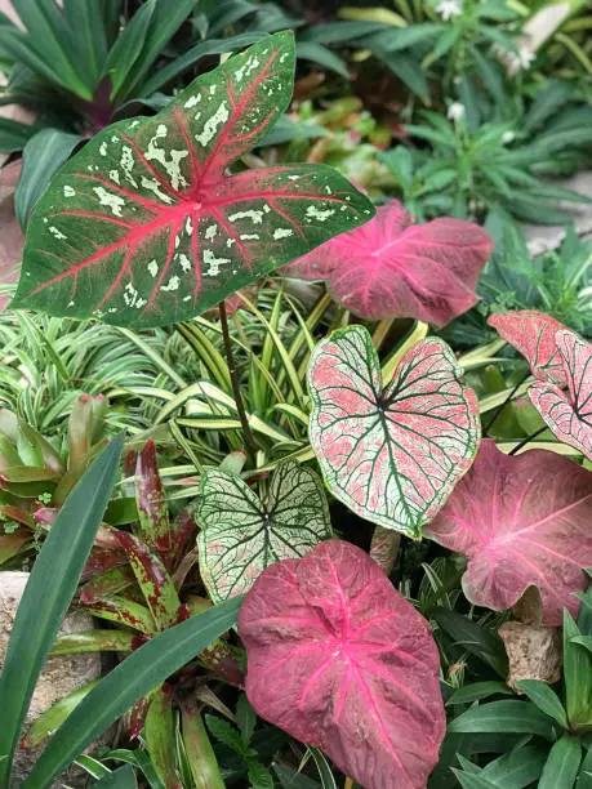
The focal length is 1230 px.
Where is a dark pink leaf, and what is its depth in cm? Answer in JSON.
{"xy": [345, 664], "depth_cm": 97.5}
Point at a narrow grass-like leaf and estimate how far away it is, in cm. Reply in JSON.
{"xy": [129, 687], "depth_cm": 94.7}
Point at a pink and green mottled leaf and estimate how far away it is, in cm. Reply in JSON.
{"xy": [181, 205], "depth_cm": 99.2}
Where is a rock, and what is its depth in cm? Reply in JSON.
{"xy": [532, 652], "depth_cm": 106.1}
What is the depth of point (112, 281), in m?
0.961
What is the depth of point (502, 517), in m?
1.090
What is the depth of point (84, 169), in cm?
94.9
